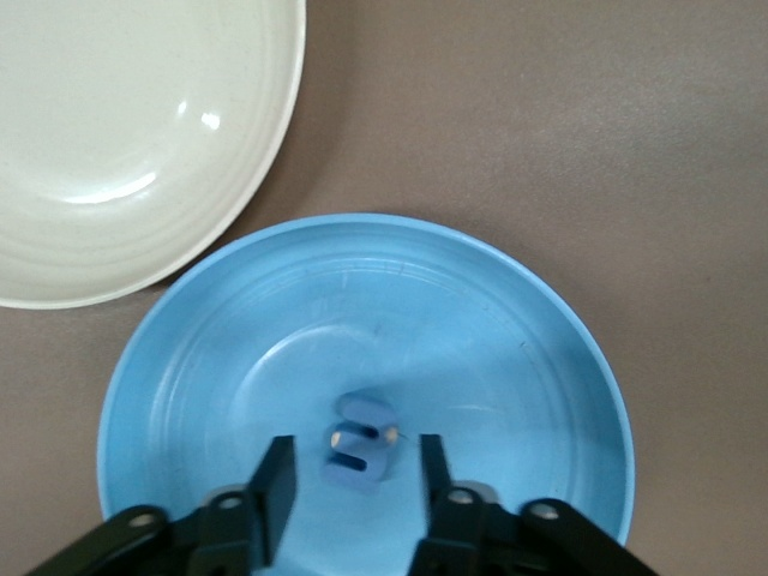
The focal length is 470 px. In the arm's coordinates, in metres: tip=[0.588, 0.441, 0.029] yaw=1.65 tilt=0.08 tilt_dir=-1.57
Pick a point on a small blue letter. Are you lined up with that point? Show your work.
Small blue letter: at (359, 438)
Spot straight below the gripper: (362, 436)
Offset right in the picture ≈ -0.001 m
Offset up in the picture ≈ -0.002 m
Picture right, in the arm's axes = (cos(yaw), sin(yaw)) = (cos(1.65), sin(1.65)) = (-0.079, 0.997)
Picture up, in the arm's axes = (-sin(yaw), cos(yaw)) = (-0.997, -0.079)
Move = offset right × picture right + offset up × picture up = -0.001 × (-0.079, 0.997) + (-0.002) × (-0.997, -0.079) = (0.002, -0.001) m
New position = tip + move = (0.588, 0.441) + (0.002, -0.001) = (0.590, 0.440) m
Length of the move = √(0.002² + (-0.001)²) = 0.002 m
Lined up (within 0.02 m)? 0.002 < 0.02, so yes
